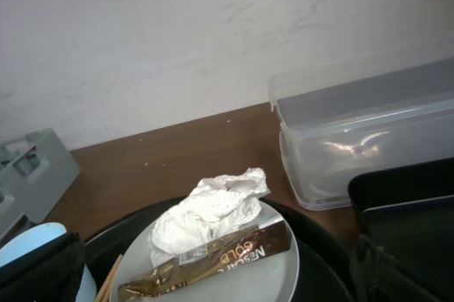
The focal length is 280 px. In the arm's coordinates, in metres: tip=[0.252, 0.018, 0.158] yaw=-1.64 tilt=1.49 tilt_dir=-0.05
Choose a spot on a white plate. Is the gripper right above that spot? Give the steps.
White plate: at (262, 280)
Going straight down, the gripper lands: below the picture
Error right in the picture ~ -0.004 m
Error up in the picture ~ 0.098 m
Picture right, in the arm's axes = (cos(yaw), sin(yaw)) = (cos(-1.64), sin(-1.64)) = (-0.069, -0.998)
Picture up, in the arm's axes = (-sin(yaw), cos(yaw)) = (0.998, -0.069)
Move = error right * picture right + error up * picture up = -0.004 * (-0.069, -0.998) + 0.098 * (0.998, -0.069) = (0.098, -0.003) m
New position = tip + move = (0.252, 0.018) + (0.098, -0.003) = (0.350, 0.015) m
Length of the move = sqrt(0.098**2 + (-0.003)**2) = 0.098 m
Lined up (within 0.02 m)? 0.098 >= 0.02, so no
